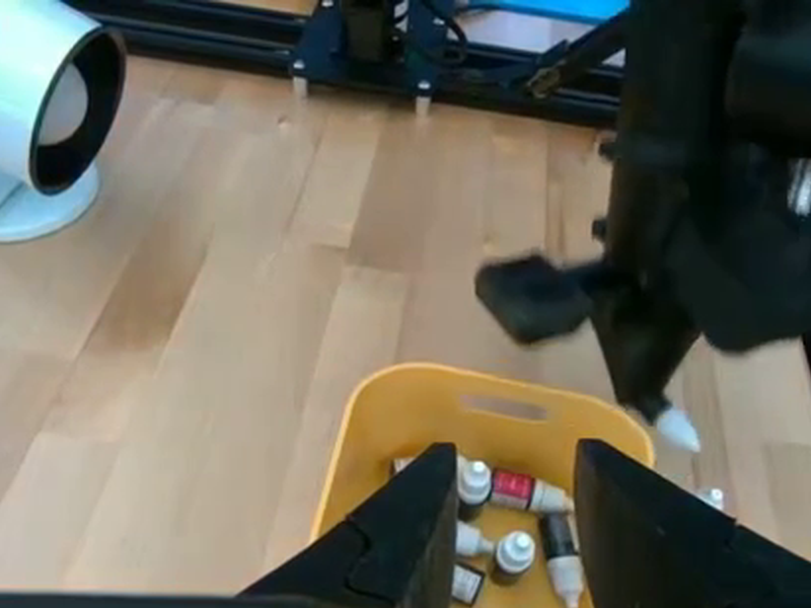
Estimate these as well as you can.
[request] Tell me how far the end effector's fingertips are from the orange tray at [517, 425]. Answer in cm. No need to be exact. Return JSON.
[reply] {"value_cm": 23}
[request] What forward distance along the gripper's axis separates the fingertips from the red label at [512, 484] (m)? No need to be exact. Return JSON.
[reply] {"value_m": 0.21}
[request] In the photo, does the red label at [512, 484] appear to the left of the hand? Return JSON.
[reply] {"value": false}
